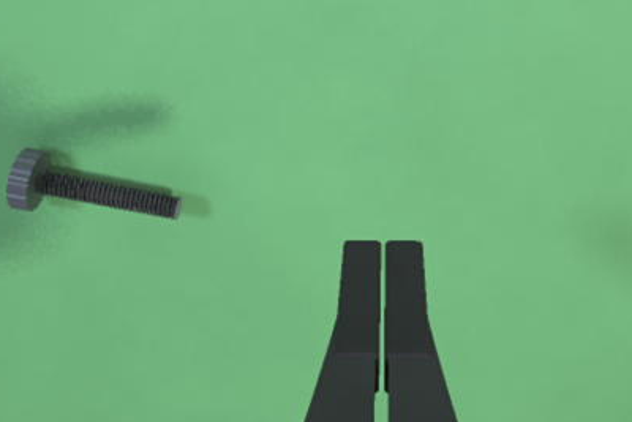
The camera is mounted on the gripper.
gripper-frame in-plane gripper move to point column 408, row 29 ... Right: 0.007 m; up: 0.013 m.
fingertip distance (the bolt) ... 0.138 m.
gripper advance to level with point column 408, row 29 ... 0.095 m.
